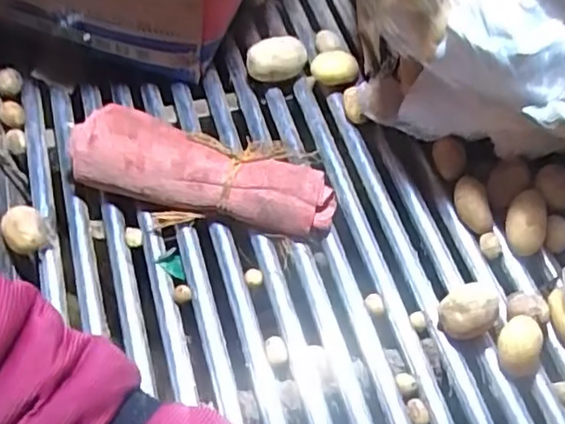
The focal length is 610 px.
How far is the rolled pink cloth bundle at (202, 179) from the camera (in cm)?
56.0
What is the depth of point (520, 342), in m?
0.478
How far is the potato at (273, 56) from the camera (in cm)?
64.3
